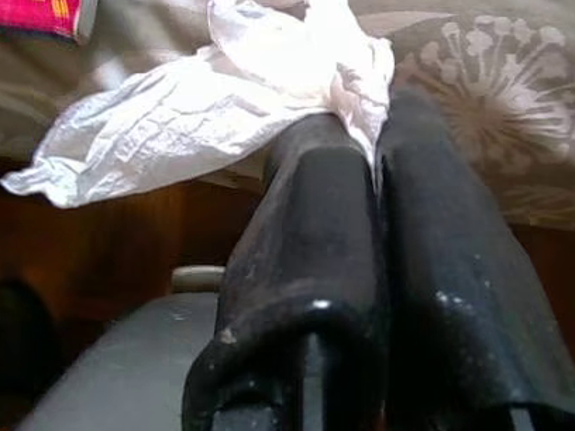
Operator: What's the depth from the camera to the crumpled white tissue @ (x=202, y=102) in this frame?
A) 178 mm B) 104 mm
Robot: B
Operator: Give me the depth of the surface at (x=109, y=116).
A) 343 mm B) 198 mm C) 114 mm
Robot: C
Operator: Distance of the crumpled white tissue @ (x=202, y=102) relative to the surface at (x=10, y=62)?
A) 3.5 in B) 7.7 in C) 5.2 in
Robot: B
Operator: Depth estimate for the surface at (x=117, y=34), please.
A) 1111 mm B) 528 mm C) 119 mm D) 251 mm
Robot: D
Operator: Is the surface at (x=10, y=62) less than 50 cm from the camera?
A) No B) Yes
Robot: B
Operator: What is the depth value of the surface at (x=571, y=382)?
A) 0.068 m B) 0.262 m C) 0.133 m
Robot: A
